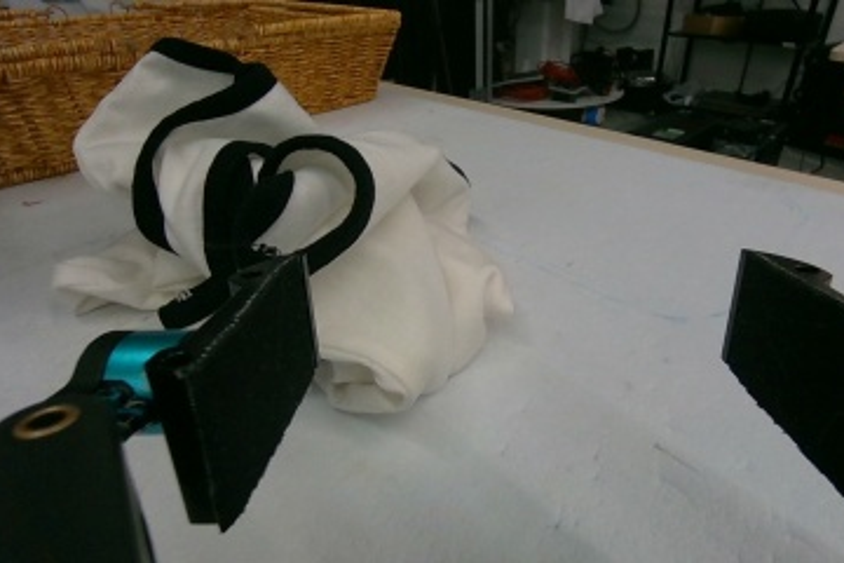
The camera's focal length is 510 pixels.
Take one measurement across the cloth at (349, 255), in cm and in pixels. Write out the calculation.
Real size ~ 17.2 cm
Opposite edges: (75, 153), (504, 313)
Apparent size = sqrt((504 - 75)**2 + (313 - 153)**2) = 458 px
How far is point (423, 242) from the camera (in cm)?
18.7
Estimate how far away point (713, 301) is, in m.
0.23
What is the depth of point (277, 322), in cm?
8.7
